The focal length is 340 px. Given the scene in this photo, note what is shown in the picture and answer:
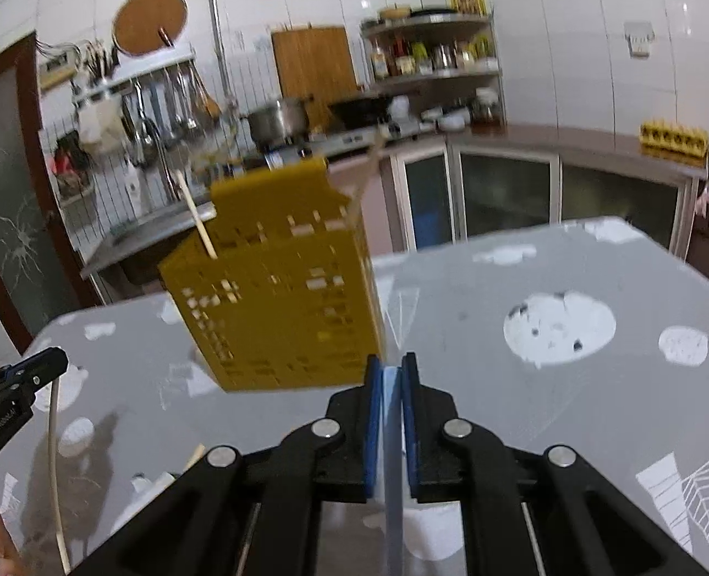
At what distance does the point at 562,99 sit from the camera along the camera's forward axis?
1261 millimetres

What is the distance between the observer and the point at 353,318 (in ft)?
0.768

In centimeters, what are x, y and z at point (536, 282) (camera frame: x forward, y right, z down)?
(31.8, 18.8, -0.4)

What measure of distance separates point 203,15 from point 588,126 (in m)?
1.943

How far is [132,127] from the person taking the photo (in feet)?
3.641

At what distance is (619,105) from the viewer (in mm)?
1021

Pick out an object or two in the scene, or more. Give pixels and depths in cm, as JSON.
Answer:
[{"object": "thin pale-blue utensil", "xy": [392, 508], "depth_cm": 9.9}]

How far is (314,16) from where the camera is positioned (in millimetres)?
1357

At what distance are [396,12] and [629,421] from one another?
1.906m

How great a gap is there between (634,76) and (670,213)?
0.771 metres

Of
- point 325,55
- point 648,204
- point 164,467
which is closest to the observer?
point 164,467

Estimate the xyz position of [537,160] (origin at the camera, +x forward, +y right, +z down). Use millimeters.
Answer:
(1048, 661, -466)

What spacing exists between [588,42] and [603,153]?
782 millimetres

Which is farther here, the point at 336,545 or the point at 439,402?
the point at 336,545

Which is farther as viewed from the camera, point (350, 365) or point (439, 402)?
point (350, 365)

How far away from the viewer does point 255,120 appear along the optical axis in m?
1.167

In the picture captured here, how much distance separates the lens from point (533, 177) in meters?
1.109

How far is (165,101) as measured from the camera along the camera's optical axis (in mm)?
1147
